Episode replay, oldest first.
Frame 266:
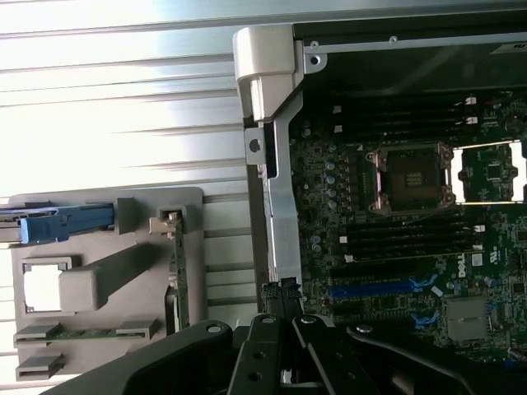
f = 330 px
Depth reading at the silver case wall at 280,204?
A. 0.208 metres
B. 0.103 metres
A
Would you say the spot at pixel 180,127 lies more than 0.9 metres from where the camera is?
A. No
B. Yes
A
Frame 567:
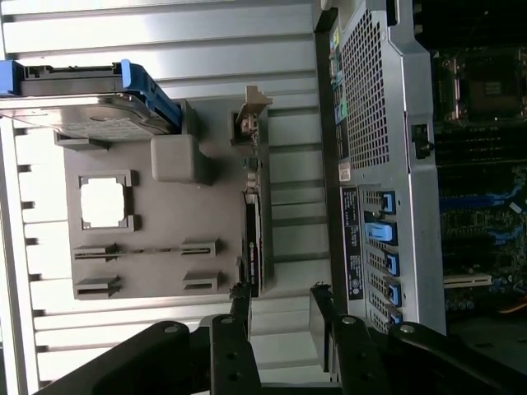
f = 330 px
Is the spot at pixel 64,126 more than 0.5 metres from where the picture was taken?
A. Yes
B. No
B
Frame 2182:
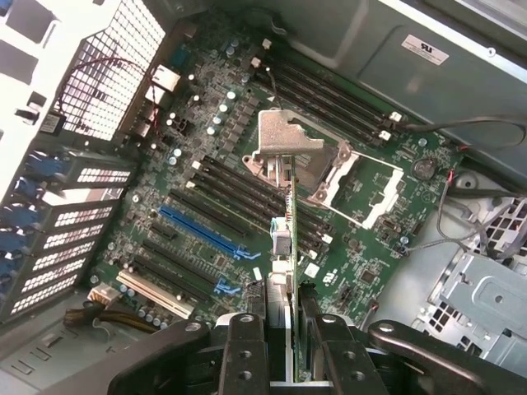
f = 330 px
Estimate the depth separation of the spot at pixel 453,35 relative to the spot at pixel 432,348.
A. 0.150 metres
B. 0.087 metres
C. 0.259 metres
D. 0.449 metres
B
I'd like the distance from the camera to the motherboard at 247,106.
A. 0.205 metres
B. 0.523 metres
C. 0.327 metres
C
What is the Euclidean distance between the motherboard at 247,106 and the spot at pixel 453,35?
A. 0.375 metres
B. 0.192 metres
B
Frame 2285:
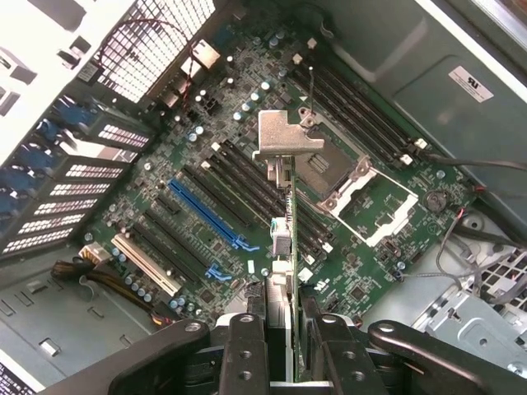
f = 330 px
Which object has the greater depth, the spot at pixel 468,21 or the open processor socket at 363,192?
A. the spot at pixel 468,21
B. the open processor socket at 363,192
B
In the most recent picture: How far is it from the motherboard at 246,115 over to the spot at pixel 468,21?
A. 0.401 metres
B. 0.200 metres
B
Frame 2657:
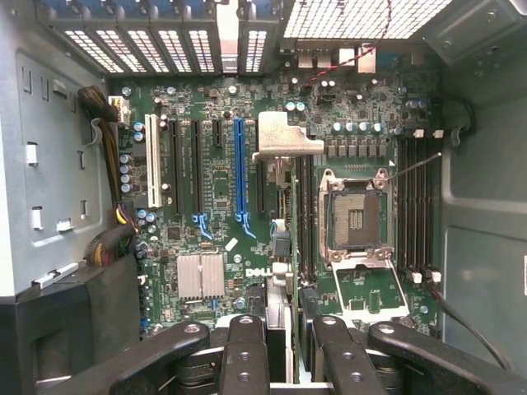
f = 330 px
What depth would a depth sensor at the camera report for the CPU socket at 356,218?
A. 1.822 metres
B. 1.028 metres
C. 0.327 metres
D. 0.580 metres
C
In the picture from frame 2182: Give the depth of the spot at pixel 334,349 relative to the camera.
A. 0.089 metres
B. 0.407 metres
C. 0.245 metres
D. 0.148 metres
A
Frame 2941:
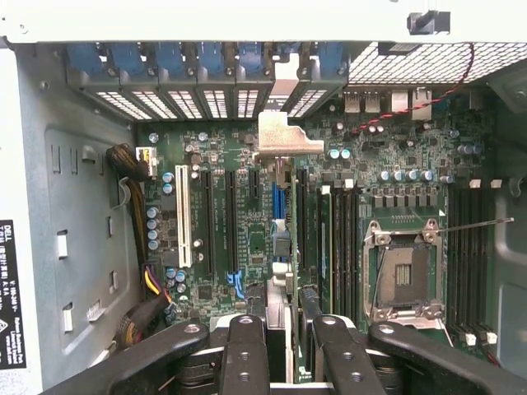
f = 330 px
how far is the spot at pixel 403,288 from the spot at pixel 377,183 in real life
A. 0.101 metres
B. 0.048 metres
A
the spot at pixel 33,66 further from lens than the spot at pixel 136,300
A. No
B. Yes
A
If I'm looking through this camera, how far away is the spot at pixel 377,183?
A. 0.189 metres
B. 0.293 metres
B
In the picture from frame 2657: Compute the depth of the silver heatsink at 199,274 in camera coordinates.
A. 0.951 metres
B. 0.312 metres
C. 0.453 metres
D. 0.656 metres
B
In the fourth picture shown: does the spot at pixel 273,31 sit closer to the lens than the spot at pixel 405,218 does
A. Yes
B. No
B
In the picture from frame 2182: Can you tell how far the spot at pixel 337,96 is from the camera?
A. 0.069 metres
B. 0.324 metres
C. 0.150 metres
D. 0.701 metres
B
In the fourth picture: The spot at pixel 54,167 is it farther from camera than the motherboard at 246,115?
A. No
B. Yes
A
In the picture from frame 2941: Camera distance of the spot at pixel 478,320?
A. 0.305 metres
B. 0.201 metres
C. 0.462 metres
A
